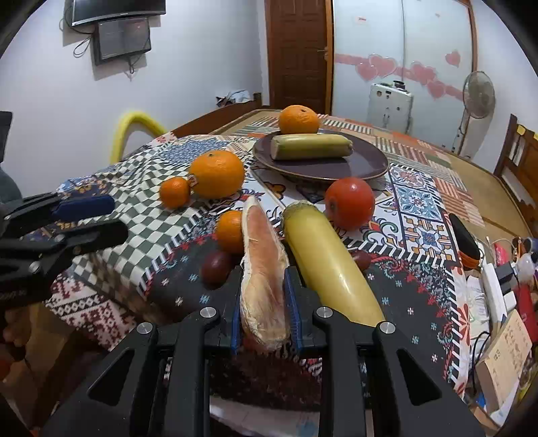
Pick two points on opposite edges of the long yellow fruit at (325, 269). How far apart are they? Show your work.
Physical size ~ 3.3 cm
Edges: (305, 282), (350, 254)
Apparent size = sqrt((350 - 305)**2 + (282 - 254)**2) = 53 px
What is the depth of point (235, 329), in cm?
7.3
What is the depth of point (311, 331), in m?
0.07
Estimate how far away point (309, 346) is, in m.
0.06
